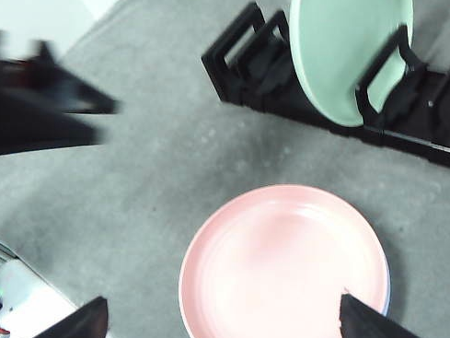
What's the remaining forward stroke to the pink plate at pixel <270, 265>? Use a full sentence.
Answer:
In the pointing direction, the distance still to close between the jaws and the pink plate at pixel <270, 265> is 28.2 centimeters.
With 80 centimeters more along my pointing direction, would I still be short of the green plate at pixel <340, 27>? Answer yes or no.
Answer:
no
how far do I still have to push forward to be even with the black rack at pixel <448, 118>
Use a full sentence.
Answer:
The approach-axis offset between the TCP and the black rack at pixel <448, 118> is 32.7 centimeters.
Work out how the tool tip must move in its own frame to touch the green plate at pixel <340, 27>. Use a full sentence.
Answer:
In the end effector's own frame, reaching the green plate at pixel <340, 27> takes a move of 12.1 centimeters to the right, 9.2 centimeters up and 37.0 centimeters forward.
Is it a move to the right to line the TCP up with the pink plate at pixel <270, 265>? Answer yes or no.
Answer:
yes
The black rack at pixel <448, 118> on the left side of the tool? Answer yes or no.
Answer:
no
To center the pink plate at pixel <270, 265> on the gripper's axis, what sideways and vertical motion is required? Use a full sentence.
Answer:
The alignment correction needed for the pink plate at pixel <270, 265> in the gripper's frame is 4.9 centimeters to the right and 14.1 centimeters down.
